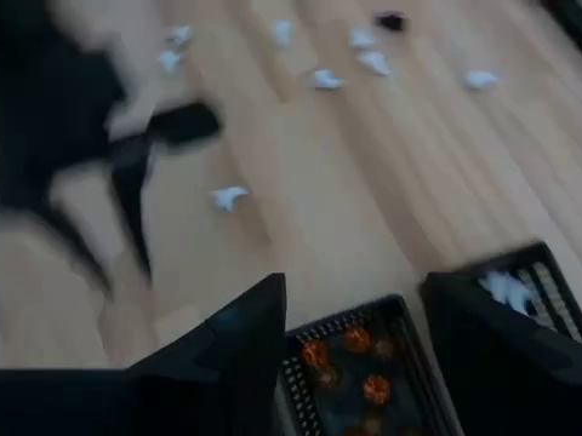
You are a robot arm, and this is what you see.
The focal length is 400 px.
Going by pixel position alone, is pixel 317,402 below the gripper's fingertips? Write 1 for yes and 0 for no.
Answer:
1
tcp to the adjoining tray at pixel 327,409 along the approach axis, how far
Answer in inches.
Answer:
around 6.5 in
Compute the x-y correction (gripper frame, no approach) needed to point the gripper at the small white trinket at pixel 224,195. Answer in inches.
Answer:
4.1 in to the left, 2.4 in down
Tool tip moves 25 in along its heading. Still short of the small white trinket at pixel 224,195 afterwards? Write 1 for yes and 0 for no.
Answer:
0
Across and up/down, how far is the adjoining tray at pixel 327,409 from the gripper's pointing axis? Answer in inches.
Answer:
0.1 in to the left, 8.6 in down
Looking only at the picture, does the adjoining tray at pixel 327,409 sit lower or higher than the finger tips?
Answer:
lower
